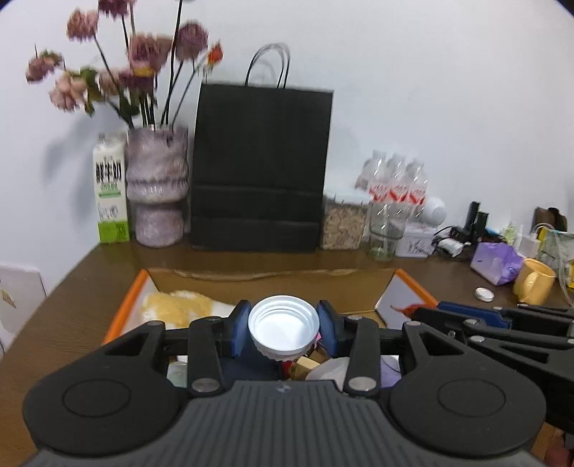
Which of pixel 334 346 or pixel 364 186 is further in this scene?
pixel 364 186

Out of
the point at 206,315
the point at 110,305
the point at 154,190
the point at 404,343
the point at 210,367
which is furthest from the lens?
the point at 154,190

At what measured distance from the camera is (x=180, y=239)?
0.549 m

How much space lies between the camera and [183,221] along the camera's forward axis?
0.555 meters

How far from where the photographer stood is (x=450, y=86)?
1.867 ft

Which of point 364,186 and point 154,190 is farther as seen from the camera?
point 364,186

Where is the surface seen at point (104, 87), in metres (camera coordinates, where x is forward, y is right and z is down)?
(0.375, -0.356, -0.302)

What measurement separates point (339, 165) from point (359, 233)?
17.6 cm

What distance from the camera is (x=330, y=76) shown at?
0.537 m

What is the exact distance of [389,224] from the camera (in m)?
0.568

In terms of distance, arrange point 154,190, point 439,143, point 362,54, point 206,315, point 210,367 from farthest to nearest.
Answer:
1. point 439,143
2. point 362,54
3. point 154,190
4. point 206,315
5. point 210,367

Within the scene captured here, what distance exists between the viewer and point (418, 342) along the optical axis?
0.078 m

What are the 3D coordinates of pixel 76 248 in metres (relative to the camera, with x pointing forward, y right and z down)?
(0.589, -0.592, 0.023)

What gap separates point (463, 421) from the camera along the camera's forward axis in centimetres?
3.8

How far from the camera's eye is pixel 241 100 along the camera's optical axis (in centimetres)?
44.5

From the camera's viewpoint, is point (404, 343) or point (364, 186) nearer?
point (404, 343)

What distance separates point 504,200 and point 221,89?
0.994 meters

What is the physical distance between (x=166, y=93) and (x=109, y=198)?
248 mm

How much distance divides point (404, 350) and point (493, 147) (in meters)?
0.941

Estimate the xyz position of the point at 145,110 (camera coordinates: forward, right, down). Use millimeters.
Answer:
(397, -254, -236)

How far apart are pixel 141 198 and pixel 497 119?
3.462ft

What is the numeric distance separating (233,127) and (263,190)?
135 millimetres

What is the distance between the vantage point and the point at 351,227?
56.7 centimetres
